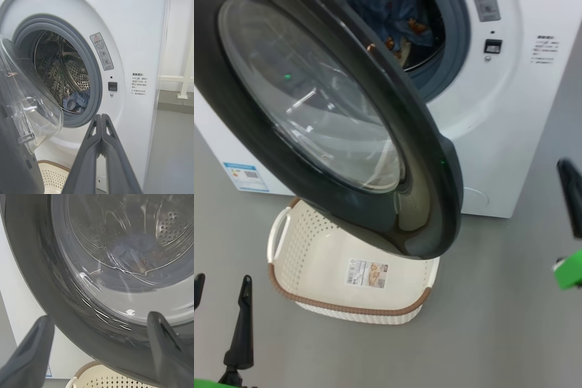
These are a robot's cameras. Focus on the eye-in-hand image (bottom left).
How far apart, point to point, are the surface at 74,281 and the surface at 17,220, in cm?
14.8 cm
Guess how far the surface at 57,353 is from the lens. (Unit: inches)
22.6 in
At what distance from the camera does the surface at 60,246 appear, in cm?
43.3 cm
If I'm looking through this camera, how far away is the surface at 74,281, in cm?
44.7 cm
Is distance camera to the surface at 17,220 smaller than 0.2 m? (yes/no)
No
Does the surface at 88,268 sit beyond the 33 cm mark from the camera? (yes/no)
Yes
